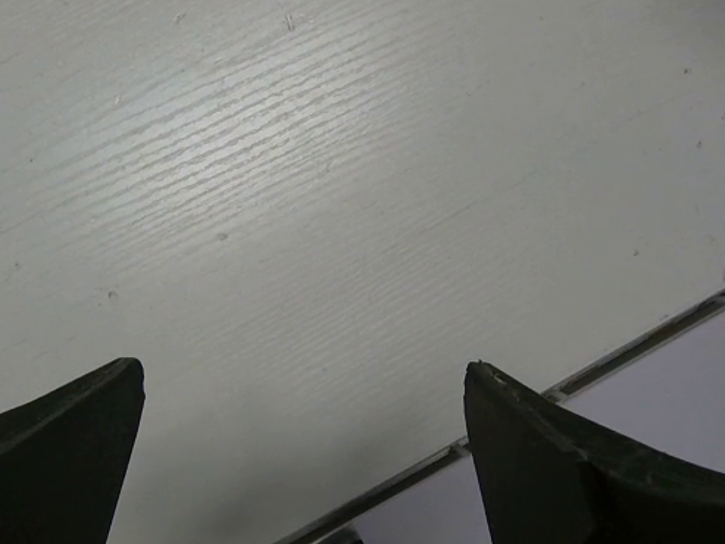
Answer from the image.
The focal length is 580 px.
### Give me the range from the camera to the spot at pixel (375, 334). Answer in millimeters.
It's roughly 262mm from the lens.

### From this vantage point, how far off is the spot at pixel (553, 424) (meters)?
I'd estimate 0.100m.

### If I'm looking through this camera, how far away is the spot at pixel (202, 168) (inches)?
9.9in or so.

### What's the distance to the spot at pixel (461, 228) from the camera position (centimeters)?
Looks like 26.9cm.

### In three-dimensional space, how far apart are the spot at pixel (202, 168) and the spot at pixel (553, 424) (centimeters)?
Straight line: 19.8cm.

